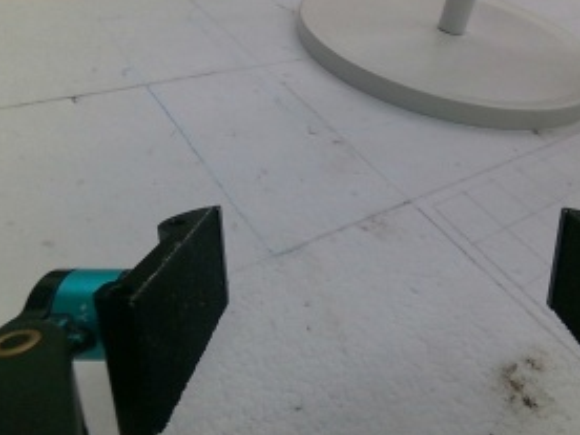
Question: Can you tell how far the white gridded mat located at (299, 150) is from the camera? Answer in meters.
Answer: I'd say 0.206 m.

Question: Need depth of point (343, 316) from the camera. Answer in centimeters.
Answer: 14.4 cm from the camera.

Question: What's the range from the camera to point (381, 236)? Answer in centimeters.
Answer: I'd say 17.1 cm.

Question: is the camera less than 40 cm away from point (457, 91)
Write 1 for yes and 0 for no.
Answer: 1

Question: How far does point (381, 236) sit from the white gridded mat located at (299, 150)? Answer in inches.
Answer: ~2.3 in

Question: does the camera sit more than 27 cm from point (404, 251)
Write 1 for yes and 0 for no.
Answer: 0

